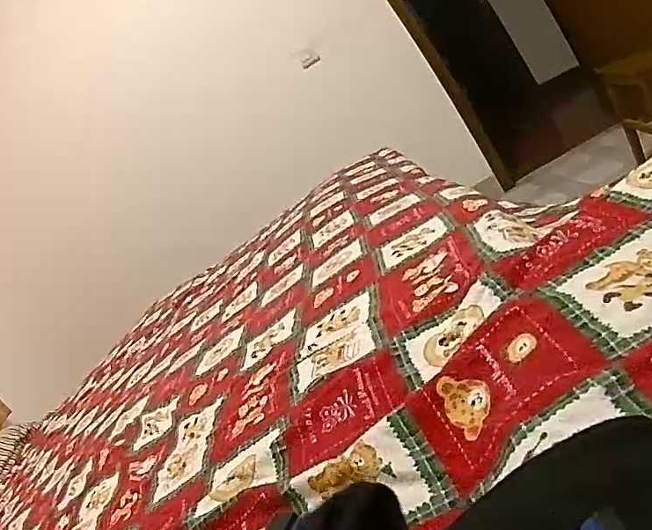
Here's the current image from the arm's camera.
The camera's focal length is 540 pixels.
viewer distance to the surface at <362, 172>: 1.2 m
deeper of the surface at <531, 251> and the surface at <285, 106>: the surface at <285, 106>
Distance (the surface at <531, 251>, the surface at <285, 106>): 2.2 m
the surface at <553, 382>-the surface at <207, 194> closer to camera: the surface at <553, 382>
